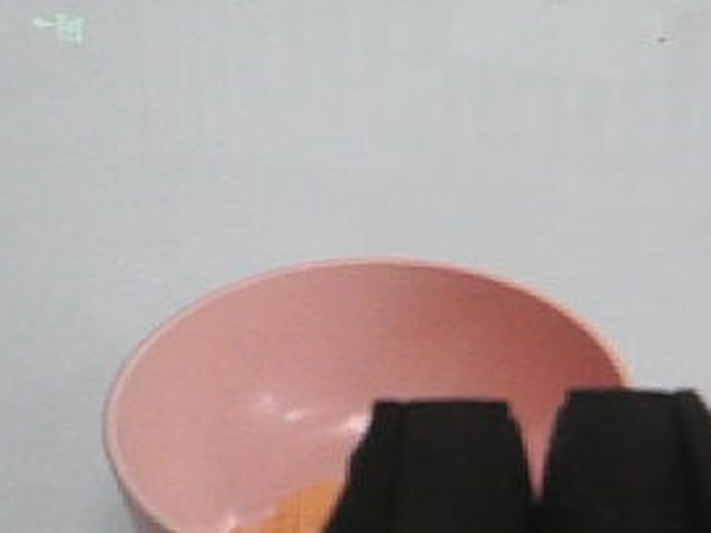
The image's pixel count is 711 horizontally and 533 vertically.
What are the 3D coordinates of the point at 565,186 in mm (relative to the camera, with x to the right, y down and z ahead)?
(94, -35, 569)

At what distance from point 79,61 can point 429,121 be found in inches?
7.49

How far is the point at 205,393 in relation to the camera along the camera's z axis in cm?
38.1

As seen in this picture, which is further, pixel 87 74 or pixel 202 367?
pixel 87 74

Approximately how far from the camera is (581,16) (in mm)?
753

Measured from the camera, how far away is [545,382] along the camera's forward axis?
1.273 feet

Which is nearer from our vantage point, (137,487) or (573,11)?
(137,487)

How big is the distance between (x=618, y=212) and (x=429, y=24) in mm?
233

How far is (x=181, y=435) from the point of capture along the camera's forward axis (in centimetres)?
37.1

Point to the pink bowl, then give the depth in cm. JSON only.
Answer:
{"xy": [202, 408], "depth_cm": 38.0}

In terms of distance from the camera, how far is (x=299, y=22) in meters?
0.737

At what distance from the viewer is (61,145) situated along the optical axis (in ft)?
1.969

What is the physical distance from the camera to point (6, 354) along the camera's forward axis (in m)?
0.462

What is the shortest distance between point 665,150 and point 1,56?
34.4 centimetres

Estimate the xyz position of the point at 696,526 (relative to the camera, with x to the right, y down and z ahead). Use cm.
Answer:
(2.6, 2.0, 9.7)

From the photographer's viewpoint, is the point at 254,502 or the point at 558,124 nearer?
the point at 254,502

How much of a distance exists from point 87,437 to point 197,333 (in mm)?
69

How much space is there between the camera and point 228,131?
0.613 meters
